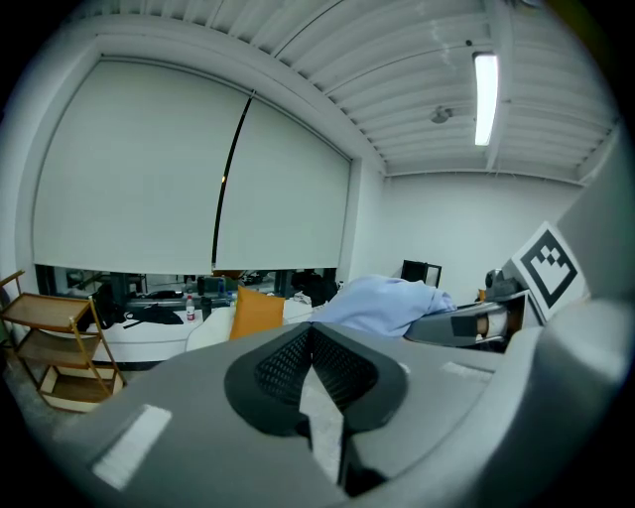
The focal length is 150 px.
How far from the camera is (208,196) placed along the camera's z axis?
0.988 metres

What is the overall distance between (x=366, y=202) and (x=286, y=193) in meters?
1.341

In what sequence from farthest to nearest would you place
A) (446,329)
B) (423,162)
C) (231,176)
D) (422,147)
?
1. (423,162)
2. (422,147)
3. (231,176)
4. (446,329)

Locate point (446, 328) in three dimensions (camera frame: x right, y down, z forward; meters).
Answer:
(0.121, 0.071, 0.105)

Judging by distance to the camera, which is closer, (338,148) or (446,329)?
(446,329)

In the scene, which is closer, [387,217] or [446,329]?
[446,329]

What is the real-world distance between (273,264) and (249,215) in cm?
52.8

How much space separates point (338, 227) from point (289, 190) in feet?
3.027

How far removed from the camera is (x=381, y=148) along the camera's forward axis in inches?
80.56

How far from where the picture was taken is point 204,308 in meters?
0.927

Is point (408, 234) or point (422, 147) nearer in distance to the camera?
point (422, 147)

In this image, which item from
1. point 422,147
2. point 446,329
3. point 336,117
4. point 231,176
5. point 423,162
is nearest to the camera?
point 446,329

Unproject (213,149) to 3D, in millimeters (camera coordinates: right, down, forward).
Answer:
(-835, -844, 926)

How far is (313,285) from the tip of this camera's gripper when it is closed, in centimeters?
179.5

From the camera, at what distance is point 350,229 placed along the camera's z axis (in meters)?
2.124

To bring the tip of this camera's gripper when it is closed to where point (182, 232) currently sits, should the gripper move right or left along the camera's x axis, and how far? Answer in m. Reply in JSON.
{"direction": "left", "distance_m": 1.014}

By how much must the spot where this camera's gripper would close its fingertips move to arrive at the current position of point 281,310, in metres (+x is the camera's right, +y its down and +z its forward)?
(-0.287, 0.391, 1.001)

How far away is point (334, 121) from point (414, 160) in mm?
1624

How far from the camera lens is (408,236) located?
2.407m

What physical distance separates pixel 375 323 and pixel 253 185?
142.8 cm

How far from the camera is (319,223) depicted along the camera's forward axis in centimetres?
184.5

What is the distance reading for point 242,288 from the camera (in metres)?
0.994

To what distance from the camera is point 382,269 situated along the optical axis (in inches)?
105.27

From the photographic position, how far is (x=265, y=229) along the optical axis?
137.1 centimetres

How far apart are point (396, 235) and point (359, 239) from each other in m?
0.881

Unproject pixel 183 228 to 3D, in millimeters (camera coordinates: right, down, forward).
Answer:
(-998, -183, 891)

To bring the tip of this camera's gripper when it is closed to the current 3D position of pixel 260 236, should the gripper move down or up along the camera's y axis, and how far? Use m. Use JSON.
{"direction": "up", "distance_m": 0.209}
